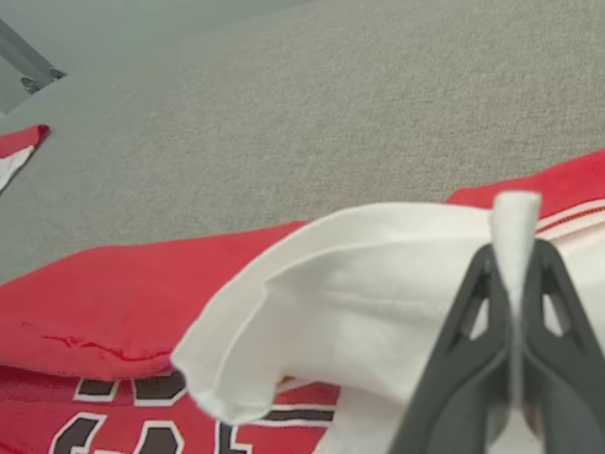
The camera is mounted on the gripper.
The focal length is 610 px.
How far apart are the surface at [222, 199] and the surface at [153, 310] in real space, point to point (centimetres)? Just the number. 8.0
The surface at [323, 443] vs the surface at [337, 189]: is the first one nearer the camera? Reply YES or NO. YES.
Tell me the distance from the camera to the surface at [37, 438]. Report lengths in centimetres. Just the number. 31.7
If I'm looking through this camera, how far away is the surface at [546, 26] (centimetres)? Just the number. 28.5
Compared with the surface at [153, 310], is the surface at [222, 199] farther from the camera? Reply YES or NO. YES.
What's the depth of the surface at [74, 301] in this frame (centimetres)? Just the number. 32.0
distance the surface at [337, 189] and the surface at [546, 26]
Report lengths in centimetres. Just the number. 13.3
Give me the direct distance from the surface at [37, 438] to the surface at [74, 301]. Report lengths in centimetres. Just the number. 6.2
